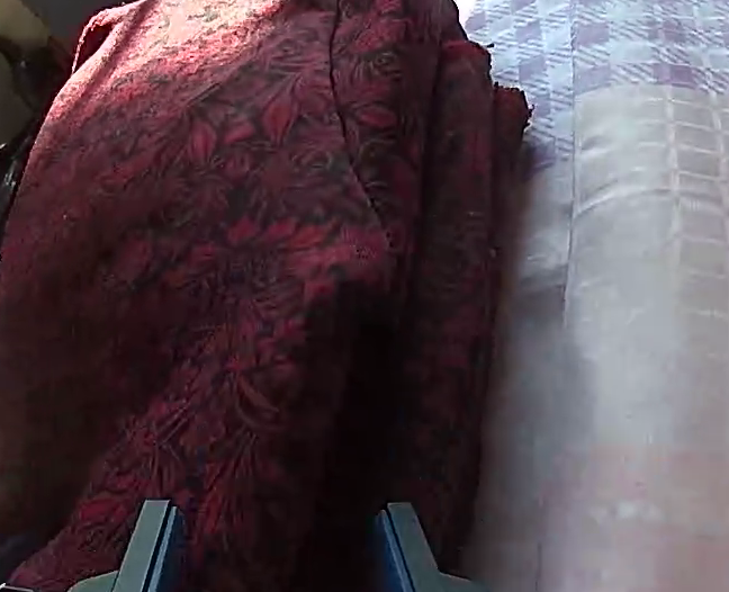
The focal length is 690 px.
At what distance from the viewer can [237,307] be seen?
0.154m

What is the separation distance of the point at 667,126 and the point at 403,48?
0.076 meters

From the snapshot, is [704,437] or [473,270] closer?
[704,437]

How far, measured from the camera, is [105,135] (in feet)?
0.710

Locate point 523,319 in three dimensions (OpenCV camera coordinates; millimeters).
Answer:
(43, 6, 183)

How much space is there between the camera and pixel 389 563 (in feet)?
0.332

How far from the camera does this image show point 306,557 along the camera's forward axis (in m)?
0.135

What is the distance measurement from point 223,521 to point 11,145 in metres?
1.290

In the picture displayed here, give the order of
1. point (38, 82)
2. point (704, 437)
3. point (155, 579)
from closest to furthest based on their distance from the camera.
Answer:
point (155, 579), point (704, 437), point (38, 82)

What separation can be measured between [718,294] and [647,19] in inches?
4.33

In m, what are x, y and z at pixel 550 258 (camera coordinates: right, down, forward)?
(0.052, -0.011, 0.190)

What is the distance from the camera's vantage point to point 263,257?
0.158 meters

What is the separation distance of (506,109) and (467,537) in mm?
134

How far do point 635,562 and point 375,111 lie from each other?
12.3 centimetres

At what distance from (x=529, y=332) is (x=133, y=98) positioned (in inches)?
5.92

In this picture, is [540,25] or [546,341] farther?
[540,25]

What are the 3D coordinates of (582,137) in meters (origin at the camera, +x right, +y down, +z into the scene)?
(0.060, -0.043, 0.182)

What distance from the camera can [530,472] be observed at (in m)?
0.154

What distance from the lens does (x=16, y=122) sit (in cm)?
144.1

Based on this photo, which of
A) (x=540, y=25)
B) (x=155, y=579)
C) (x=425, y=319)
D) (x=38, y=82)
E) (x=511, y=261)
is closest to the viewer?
(x=155, y=579)

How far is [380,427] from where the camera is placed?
14.9 cm

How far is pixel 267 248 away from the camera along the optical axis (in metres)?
0.159
